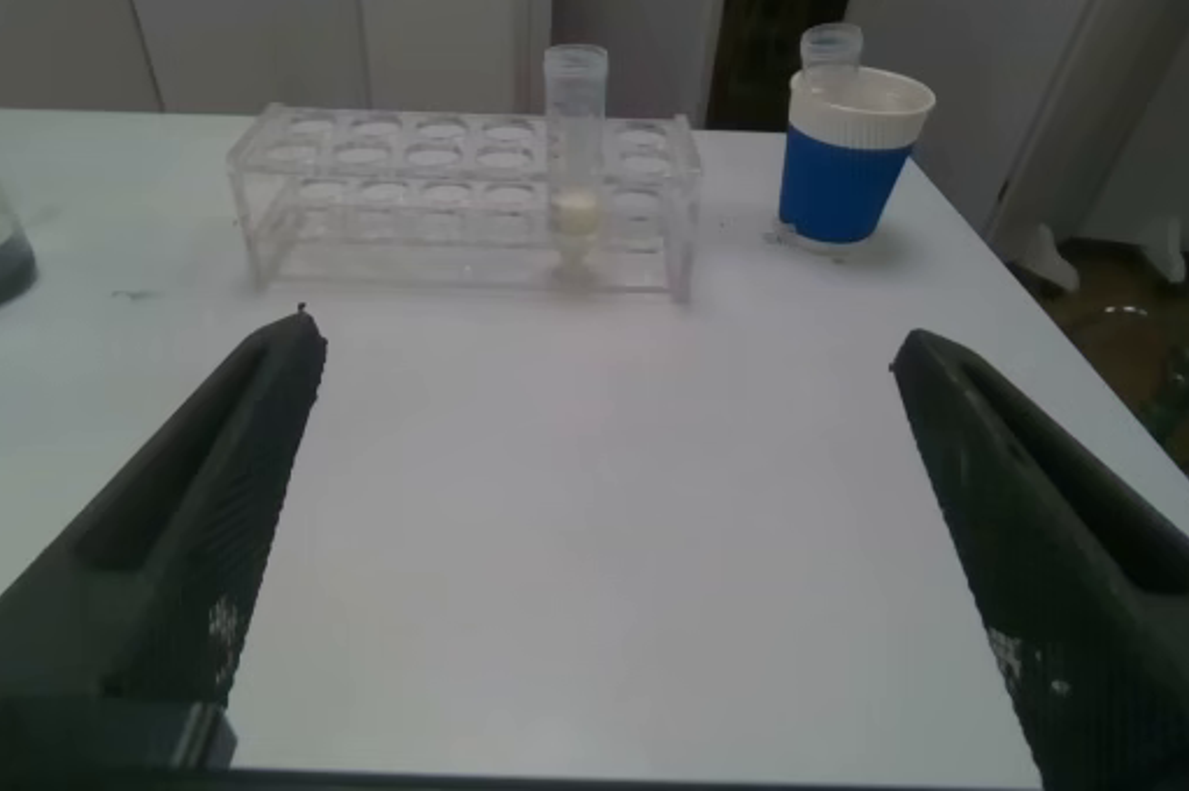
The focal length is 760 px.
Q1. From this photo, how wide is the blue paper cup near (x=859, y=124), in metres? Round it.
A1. Approx. 0.06 m

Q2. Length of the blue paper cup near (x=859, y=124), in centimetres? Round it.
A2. Approx. 10 cm

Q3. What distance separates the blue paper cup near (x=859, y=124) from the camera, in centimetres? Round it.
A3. Approx. 40 cm

